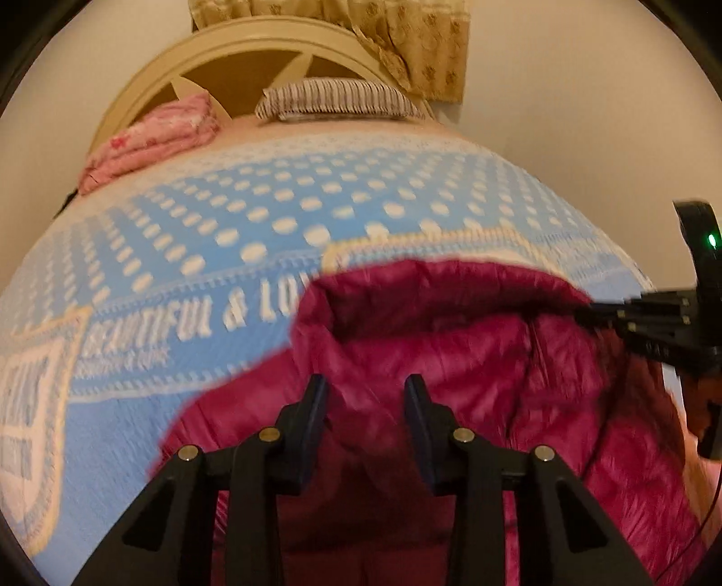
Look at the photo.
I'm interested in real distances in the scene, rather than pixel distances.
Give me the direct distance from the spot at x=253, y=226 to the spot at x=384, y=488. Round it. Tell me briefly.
Best guess: 32 cm.

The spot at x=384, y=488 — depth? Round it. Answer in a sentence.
I'd say 11 cm.

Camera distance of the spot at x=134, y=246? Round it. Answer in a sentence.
The depth is 30 cm.

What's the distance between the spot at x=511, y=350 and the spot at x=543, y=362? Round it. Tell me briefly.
Approximately 3 cm.

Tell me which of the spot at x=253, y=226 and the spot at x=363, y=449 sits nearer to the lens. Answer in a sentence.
The closer one is the spot at x=363, y=449.

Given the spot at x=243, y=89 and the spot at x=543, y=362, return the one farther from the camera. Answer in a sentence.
That would be the spot at x=243, y=89.

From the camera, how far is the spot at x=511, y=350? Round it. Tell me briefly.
Depth: 18 cm.

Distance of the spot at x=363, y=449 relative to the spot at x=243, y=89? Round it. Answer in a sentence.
They're about 138 cm apart.

